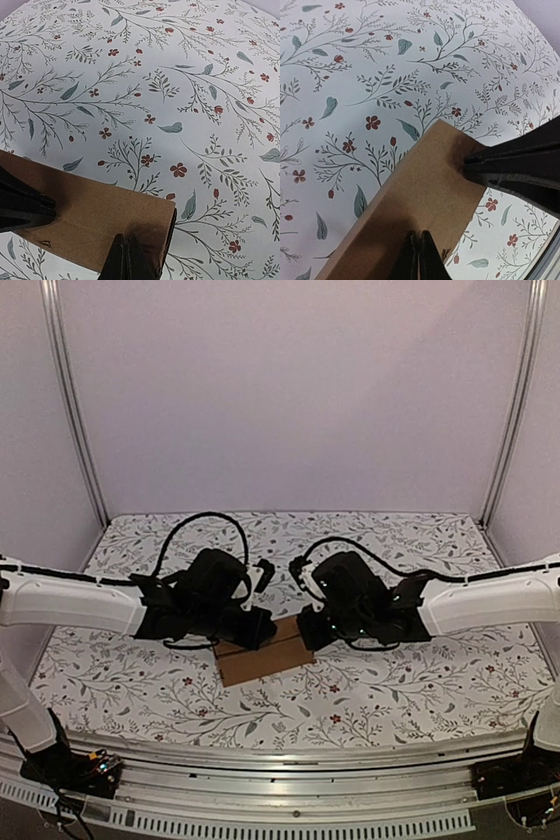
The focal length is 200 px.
depth of the box seen at (87, 207)
(in metres) Digits only. 0.107
From the viewpoint of this shot, is the surface at (152, 201) under 0.22m away? yes
What's the depth to the surface at (11, 202)? (in metres) Digits only. 0.075
Distance from the surface at (160, 48) to the surface at (249, 146)? (in metres) Digits only. 0.188
What's the range from the camera to the surface at (216, 211)? (in metres) Digits only. 0.189
Length of the straight line joining the box seen at (87, 207) and the surface at (216, 211)? (in metres) Digits only. 0.142
